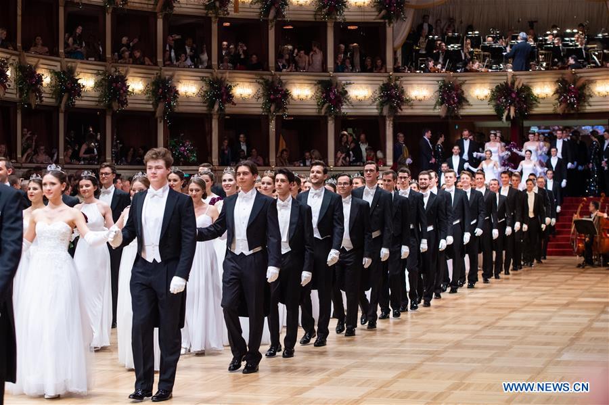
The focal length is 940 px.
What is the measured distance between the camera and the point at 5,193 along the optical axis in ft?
15.3

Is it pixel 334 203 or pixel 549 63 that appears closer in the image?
pixel 334 203

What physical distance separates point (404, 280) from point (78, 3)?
14.5 m

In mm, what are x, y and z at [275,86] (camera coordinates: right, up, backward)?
(-826, 3246, -26281)

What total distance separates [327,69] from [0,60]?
10.6 m

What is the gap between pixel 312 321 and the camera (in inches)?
390

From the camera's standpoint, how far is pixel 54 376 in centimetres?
691

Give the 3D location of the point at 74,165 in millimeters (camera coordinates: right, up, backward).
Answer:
(-5536, 881, -22578)

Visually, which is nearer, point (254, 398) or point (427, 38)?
point (254, 398)

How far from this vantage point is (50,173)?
7.23m

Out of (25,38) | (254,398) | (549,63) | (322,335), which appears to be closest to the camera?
(254,398)

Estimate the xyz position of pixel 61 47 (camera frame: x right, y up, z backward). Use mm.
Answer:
(-5980, 3820, -23094)

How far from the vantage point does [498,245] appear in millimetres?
18031

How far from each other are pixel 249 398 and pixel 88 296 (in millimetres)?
3230

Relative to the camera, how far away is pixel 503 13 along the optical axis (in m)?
31.5

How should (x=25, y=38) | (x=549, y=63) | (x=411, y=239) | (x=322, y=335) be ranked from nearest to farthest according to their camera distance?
(x=322, y=335) < (x=411, y=239) < (x=25, y=38) < (x=549, y=63)

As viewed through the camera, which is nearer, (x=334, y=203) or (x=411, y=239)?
(x=334, y=203)

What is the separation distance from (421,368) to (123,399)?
8.95ft

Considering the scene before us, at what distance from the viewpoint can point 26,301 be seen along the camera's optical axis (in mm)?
7152

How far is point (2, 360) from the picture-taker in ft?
15.8

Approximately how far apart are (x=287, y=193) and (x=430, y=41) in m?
20.4

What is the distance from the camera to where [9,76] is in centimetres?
2070

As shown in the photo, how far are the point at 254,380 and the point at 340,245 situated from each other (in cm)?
240
